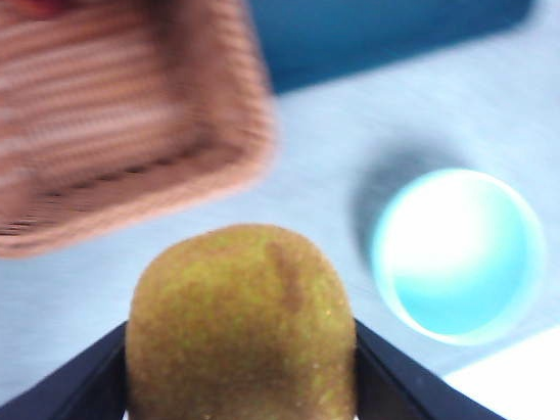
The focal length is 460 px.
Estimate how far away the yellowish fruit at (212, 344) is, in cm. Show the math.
Real size ≈ 4.9 cm
Opposite edges: (126, 344), (355, 344)
Size in the image = 355 - 126 = 229 px
Distance from the camera = focal length · real size / size in the image = 460 · 4.9 / 229 = 9.8 cm
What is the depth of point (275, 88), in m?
0.357
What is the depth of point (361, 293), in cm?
37.5
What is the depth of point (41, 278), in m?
0.333
